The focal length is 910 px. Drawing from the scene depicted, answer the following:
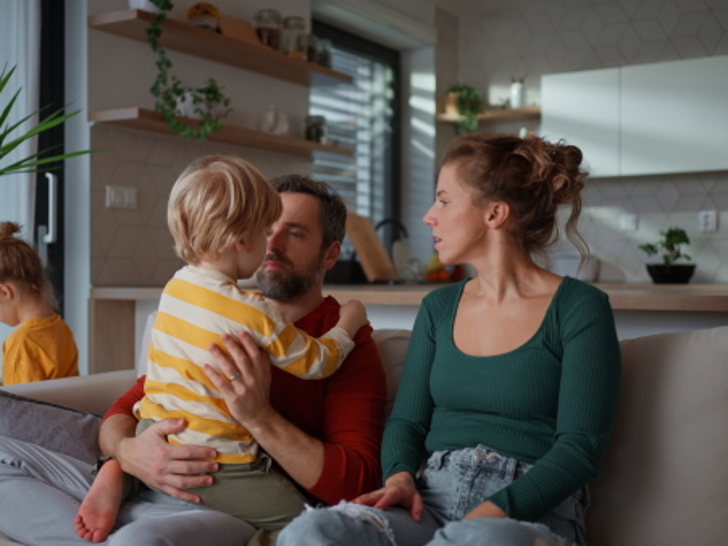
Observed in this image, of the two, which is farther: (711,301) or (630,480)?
(711,301)

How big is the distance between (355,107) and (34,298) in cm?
318

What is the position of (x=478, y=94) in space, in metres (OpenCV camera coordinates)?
(0.69, -1.08, 5.56)

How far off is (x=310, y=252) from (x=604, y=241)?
12.1 feet

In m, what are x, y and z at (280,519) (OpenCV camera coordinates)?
(-0.15, 0.44, 1.61)

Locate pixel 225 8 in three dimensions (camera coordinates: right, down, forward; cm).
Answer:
(-60, -114, 390)

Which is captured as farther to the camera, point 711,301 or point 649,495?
point 711,301

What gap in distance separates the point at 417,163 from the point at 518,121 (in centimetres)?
67

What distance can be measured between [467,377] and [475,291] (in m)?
0.21

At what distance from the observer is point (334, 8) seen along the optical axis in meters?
4.77

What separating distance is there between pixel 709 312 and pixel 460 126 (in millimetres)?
3579

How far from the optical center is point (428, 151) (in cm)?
571

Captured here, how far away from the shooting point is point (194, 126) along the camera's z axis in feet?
11.7

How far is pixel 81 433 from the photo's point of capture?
1.99 meters

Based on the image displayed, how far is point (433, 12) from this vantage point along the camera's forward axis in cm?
557

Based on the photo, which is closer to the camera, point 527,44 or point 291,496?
point 291,496

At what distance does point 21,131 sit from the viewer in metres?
3.23

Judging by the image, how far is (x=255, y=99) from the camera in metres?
4.15

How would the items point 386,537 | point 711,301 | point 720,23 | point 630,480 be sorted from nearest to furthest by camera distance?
point 386,537, point 630,480, point 711,301, point 720,23

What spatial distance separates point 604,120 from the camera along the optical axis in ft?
16.2

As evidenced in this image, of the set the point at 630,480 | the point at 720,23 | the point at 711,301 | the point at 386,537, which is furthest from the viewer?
the point at 720,23

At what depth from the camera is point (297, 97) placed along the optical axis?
443 cm

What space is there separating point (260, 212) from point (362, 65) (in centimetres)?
401
